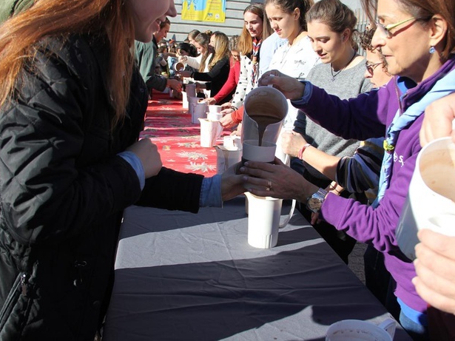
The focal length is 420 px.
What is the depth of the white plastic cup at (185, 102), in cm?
527.7
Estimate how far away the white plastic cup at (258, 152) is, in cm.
154.6
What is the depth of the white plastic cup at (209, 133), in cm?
327.5
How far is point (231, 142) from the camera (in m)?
2.299
